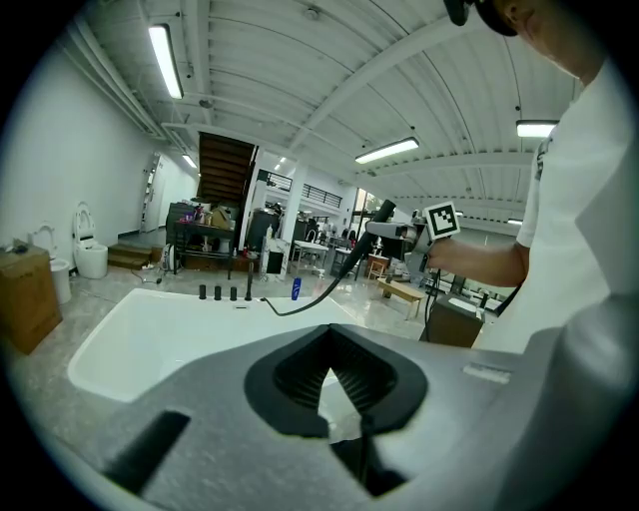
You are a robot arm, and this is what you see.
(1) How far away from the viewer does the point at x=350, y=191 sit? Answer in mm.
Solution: Roughly 6091 mm.
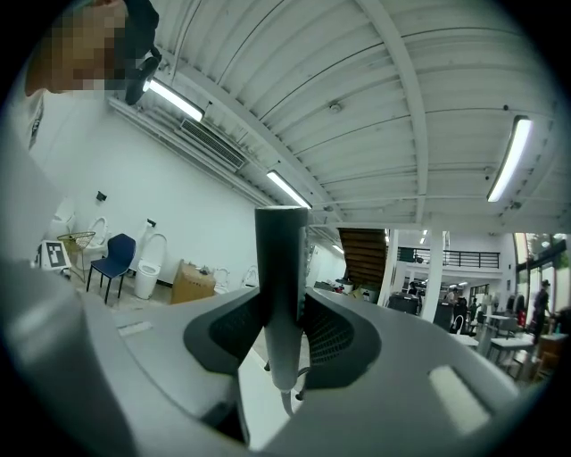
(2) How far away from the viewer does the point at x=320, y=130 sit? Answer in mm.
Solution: Roughly 1441 mm.
